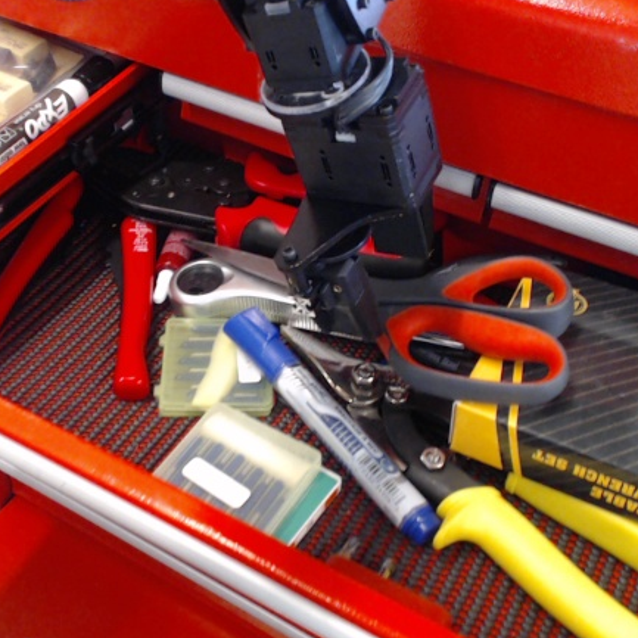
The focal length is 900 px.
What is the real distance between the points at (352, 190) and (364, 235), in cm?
1.7
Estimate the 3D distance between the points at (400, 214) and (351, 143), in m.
0.032
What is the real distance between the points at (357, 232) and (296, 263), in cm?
2.5
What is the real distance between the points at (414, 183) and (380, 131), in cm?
2.4
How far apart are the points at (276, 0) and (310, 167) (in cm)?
5.9
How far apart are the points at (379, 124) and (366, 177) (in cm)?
2.4
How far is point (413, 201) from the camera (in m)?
0.312
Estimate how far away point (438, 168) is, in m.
0.322
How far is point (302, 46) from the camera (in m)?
0.291
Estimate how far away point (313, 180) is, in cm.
33.0
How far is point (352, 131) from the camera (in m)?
0.302
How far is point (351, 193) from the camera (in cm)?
32.5
